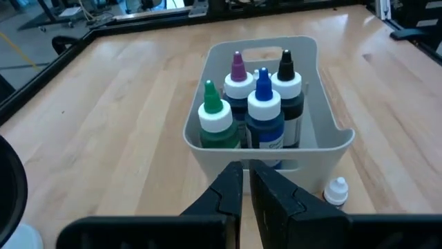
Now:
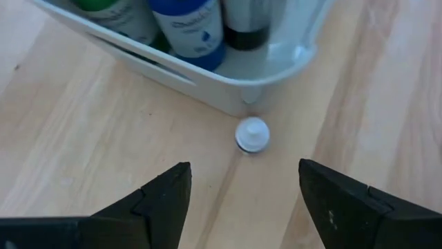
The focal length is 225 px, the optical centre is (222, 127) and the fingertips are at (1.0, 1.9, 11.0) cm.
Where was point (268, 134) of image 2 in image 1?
[347, 185]
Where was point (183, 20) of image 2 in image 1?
[275, 142]
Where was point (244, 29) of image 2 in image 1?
[292, 143]
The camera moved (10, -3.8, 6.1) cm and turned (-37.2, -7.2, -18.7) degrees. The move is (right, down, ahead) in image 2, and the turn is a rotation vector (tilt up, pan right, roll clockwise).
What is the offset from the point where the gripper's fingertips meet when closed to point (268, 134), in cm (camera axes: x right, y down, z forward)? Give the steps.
In image 1: (347, 185)
Lens distortion: small
With the camera's turn undone = (347, 185) rotated by (37.2, 7.2, 18.7) degrees = (383, 81)
Disparity in x = 383 - 268 = 115 px
Pixels from centre = 383 - 222 = 161 px
Depth = (focal length · move right - pixels from centre · move ahead) / disparity = (225 · 10 - 161 · 6.1) / 115 = (2250 - 982.1) / 115 = 1267.9 / 115 = 11.0 cm
Right of the camera = (x - centre x) · depth / focal length = (268 - 222) · 11.0 / 225 = 2.2 cm
Down from the camera = (y - centre y) · depth / focal length = (134 - 127) · 11.0 / 225 = 0.3 cm
From the fingertips = (right, down, depth) - fingertips = (2.2, 0.3, 11.0) - (1.0, 1.9, 11.0) = (1.2, -1.6, 0.0) cm
Between the fingers? maybe
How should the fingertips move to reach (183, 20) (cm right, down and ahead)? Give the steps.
In image 1: (275, 142)
Lens distortion: small
With the camera's turn undone = (275, 142) rotated by (37.2, 7.2, 18.7) degrees = (336, 7)
Disparity in x = 336 - 183 = 153 px
Pixels from centre = 336 - 222 = 114 px
Depth = (focal length · move right - pixels from centre · move ahead) / disparity = (225 · 10 - 114 · 6.1) / 153 = (2250 - 695.4) / 153 = 1554.6 / 153 = 10.2 cm
Right of the camera = (x - centre x) · depth / focal length = (183 - 222) · 10.2 / 225 = -1.8 cm
Down from the camera = (y - centre y) · depth / focal length = (20 - 127) · 10.2 / 225 = -4.9 cm
From the fingertips = (right, down, depth) - fingertips = (-1.8, -4.9, 10.2) - (1.0, 1.9, 11.0) = (-2.8, -6.8, -0.8) cm
Between the fingers? no
